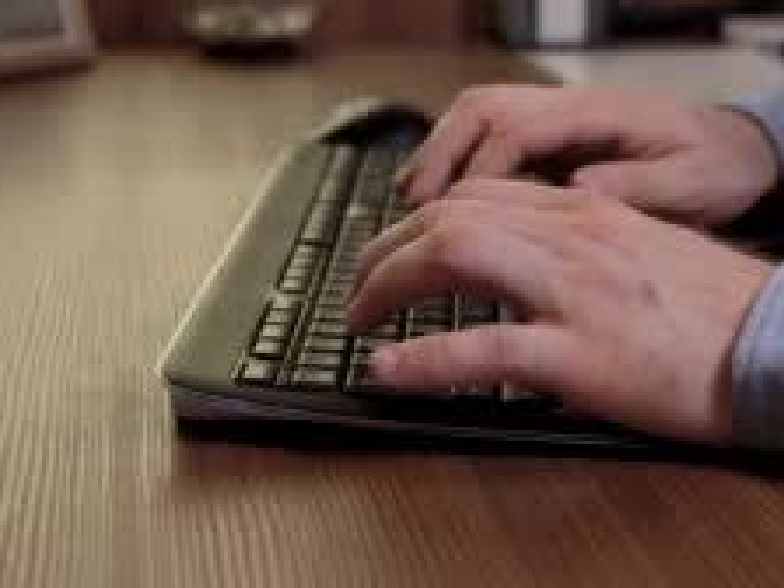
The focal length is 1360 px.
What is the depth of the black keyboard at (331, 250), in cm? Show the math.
Endpoints: (402, 133), (238, 381)
Real size: about 13.1 cm
Size in the image = sqrt((402 - 238)^2 + (381 - 133)^2) = 297 px
Distance from the camera = focal length * real size / size in the image = 1360 * 13.1 / 297 = 60.0 cm
